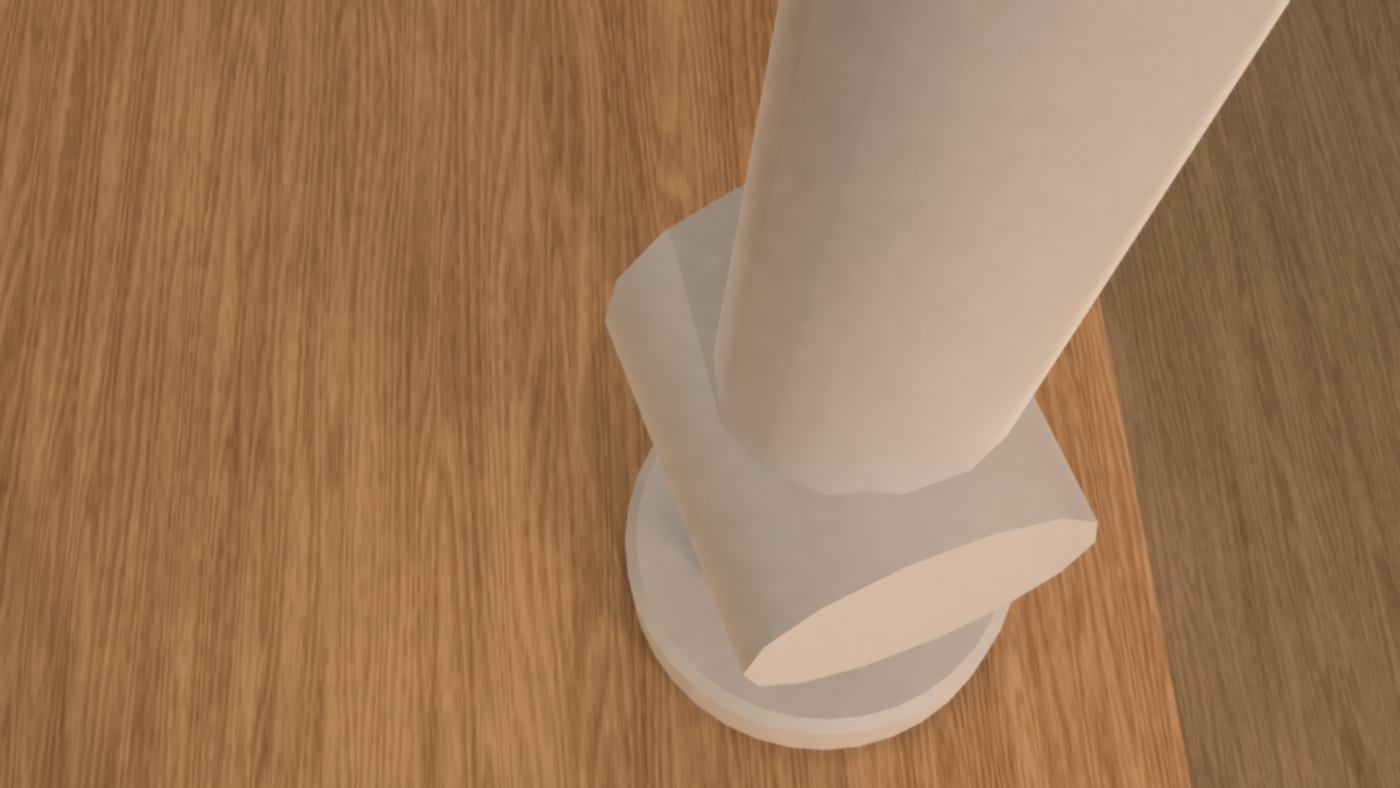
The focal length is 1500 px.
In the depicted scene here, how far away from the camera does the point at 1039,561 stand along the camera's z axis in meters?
0.39

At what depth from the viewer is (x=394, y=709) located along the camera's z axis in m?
0.51

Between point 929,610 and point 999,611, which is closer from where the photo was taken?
point 929,610

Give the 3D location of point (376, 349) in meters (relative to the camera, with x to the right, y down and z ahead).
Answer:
(-0.121, -0.017, 0.563)

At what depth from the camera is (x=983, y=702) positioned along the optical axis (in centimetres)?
50.7

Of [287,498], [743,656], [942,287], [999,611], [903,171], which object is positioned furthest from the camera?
[287,498]

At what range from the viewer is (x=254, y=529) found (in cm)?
53.6

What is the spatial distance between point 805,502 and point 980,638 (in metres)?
0.15

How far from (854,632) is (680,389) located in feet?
0.25

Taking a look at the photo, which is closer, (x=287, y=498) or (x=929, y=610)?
(x=929, y=610)

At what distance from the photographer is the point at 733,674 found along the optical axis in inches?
18.79

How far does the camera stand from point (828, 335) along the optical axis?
0.29m

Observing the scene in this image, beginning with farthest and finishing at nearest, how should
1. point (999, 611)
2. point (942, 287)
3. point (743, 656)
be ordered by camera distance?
point (999, 611) → point (743, 656) → point (942, 287)

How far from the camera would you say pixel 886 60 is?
22.1 centimetres

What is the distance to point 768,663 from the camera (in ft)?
1.25

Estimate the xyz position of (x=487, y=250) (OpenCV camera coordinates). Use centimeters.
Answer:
(-8.2, -5.5, 57.9)

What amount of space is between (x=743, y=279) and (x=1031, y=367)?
0.206 feet

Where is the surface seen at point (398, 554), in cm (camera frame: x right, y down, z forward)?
(-10.7, 5.7, 53.1)

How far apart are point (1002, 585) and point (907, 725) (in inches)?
4.20

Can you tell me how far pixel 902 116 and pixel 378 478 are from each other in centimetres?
35.4

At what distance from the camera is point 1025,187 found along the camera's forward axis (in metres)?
0.23

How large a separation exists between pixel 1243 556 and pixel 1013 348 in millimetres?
1322

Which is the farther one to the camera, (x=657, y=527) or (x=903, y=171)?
(x=657, y=527)
